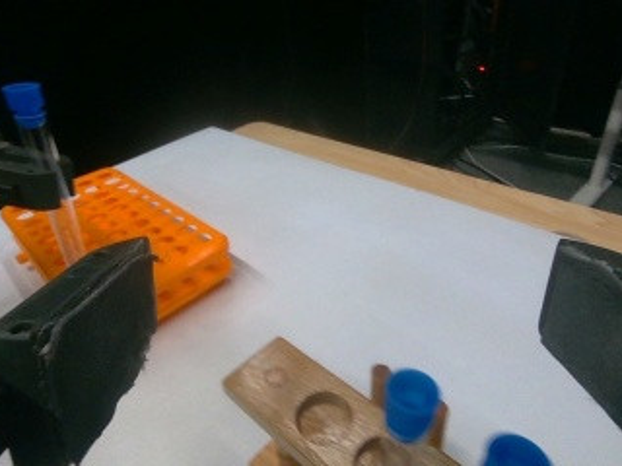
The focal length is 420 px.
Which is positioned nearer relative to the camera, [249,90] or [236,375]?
[236,375]

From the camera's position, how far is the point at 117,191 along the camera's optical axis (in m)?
0.439

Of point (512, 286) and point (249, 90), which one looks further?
point (249, 90)

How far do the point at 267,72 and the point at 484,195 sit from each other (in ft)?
4.414

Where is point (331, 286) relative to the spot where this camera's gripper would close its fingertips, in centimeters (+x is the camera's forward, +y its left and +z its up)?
(24.3, -1.0, -3.9)

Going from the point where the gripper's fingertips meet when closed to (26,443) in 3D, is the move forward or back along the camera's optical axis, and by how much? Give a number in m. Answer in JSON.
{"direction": "back", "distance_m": 0.053}

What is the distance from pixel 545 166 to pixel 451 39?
677 mm

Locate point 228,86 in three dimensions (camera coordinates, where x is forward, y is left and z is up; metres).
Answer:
(1.503, 0.296, 0.525)

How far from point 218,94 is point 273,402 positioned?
4.762 feet

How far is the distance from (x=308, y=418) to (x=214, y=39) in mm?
1464

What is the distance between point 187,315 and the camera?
13.47 inches

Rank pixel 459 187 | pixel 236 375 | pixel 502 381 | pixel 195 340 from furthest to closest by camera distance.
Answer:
pixel 459 187 → pixel 195 340 → pixel 502 381 → pixel 236 375

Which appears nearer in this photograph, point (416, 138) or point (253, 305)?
point (253, 305)

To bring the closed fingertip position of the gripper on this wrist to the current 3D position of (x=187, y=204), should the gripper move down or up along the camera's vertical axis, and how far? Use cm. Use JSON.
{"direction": "up", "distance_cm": 4.0}

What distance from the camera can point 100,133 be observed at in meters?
1.170

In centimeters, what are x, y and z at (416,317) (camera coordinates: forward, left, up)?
(31.8, -7.9, -6.4)

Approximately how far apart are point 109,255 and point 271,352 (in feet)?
0.420

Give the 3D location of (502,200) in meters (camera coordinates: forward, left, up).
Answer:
(0.476, -0.215, 0.036)

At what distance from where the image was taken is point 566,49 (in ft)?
4.548

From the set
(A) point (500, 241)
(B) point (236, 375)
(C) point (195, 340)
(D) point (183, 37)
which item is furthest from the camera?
(D) point (183, 37)

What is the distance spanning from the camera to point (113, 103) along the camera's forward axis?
1178 millimetres

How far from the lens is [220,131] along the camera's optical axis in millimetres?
695

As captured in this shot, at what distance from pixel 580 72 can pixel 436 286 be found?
6.531 feet

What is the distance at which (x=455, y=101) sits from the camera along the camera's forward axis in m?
1.809

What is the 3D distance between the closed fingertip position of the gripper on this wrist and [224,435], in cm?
19.2

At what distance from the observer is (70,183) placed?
24.1cm

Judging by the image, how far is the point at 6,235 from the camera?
1.550ft
